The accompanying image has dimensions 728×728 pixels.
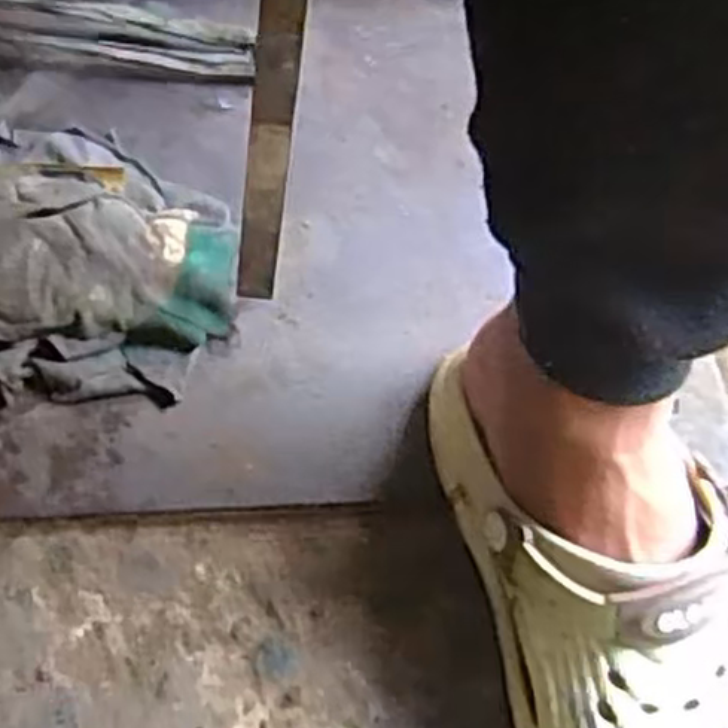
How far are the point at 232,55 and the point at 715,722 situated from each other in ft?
1.420

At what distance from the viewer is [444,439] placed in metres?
0.490

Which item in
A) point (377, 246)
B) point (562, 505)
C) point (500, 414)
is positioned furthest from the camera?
point (377, 246)

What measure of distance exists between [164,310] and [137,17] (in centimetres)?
22.9

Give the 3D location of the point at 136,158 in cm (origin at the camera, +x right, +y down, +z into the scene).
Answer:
(-13.0, -11.7, 57.5)

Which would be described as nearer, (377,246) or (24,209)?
(24,209)

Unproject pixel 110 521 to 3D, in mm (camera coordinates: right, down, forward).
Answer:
(-117, 73, 480)

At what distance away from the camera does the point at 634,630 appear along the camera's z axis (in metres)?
0.399

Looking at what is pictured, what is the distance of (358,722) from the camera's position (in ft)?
1.505

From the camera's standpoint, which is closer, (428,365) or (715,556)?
(715,556)

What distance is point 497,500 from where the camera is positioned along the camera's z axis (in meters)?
0.448

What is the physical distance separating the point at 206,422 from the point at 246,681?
0.392 ft

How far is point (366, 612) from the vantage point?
48.1cm

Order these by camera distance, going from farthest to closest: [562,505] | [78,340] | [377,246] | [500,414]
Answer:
[377,246], [78,340], [500,414], [562,505]

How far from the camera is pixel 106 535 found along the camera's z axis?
0.477 meters

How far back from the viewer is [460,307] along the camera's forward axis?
554 millimetres

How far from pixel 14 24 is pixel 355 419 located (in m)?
0.318

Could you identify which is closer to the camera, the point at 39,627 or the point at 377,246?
the point at 39,627

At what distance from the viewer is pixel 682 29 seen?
0.850 ft

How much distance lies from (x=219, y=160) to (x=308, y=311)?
0.112 metres

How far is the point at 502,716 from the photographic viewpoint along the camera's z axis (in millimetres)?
466

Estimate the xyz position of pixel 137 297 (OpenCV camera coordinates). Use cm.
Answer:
(-11.0, -3.3, 49.7)

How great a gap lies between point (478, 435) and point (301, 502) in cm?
9.3
